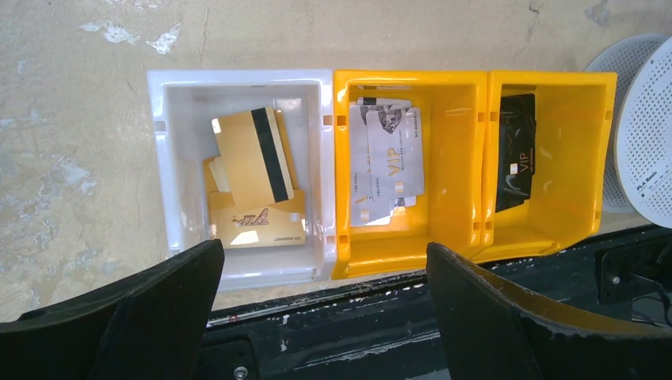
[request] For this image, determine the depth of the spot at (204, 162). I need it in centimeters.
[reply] 30 cm
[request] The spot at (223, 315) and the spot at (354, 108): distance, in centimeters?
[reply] 24 cm
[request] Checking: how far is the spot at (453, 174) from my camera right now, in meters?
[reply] 0.30 m
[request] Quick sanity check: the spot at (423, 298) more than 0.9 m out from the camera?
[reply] No
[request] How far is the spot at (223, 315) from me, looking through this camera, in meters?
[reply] 0.34 m
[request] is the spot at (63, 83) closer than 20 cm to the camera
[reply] No
